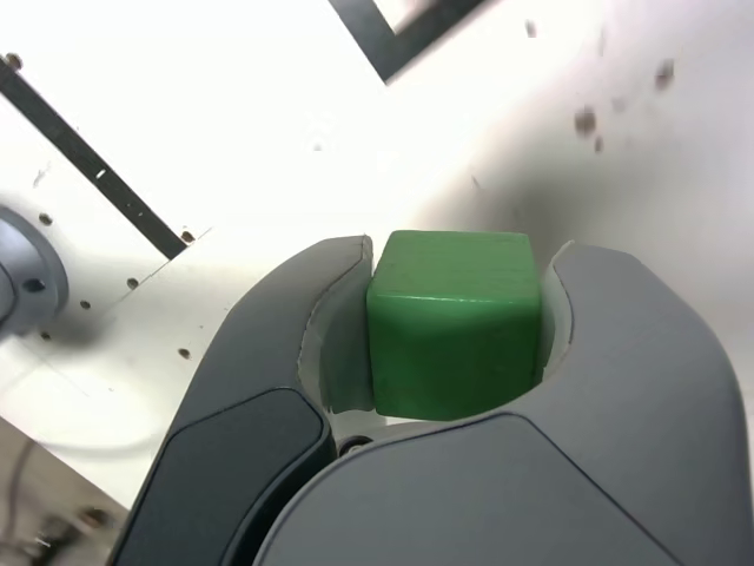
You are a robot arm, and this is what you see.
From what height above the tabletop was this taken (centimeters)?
approx. 26.3 cm

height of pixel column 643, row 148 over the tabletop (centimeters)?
approx. 0.0 cm

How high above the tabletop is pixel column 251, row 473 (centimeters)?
approx. 22.4 cm

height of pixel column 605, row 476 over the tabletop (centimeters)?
approx. 22.5 cm

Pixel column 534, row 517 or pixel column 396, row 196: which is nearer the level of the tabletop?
pixel column 396, row 196

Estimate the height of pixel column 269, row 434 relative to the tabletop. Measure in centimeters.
approx. 21.8 cm

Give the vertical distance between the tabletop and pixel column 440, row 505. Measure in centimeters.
approx. 22.9 cm

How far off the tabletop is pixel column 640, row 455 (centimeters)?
approx. 22.2 cm

